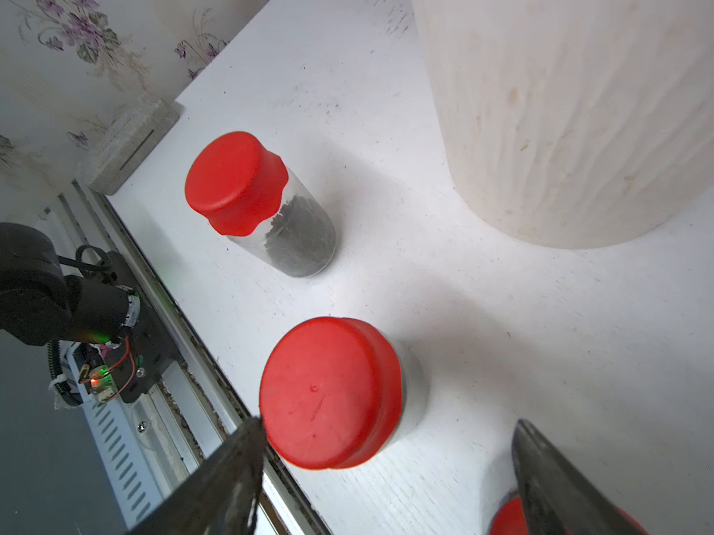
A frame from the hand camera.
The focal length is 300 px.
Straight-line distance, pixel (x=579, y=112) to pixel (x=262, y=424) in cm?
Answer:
17.2
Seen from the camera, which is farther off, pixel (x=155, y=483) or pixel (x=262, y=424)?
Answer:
pixel (x=155, y=483)
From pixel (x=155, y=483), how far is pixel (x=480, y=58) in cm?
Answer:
41.3
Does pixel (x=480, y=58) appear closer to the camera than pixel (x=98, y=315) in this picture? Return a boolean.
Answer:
true
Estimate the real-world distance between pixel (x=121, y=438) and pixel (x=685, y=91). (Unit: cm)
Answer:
49.1
